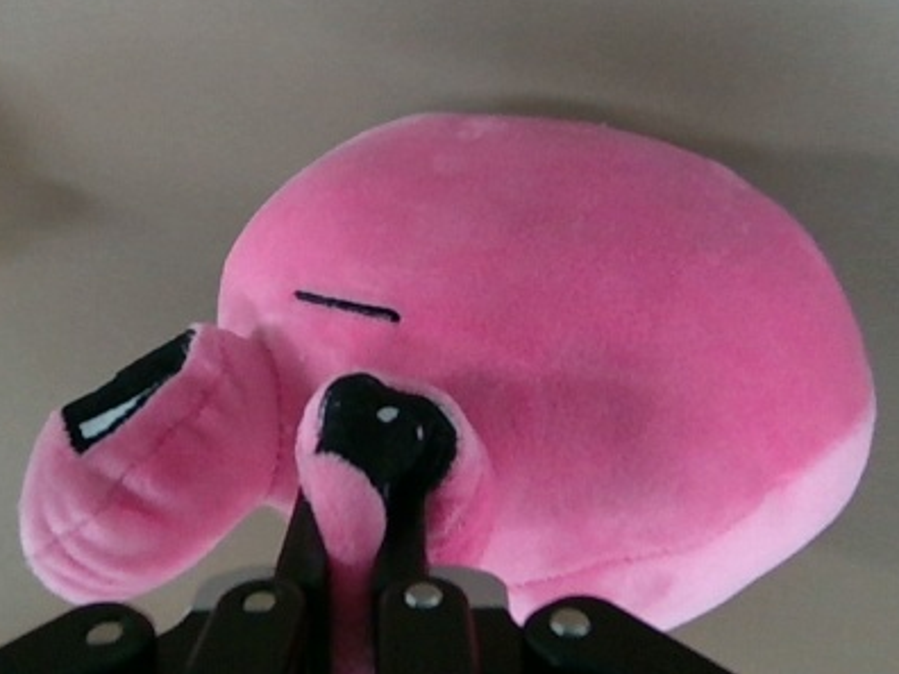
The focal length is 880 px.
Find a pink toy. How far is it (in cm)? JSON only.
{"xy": [629, 334], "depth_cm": 19.9}
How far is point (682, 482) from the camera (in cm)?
18.4
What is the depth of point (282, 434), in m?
0.195
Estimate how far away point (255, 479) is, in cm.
18.7
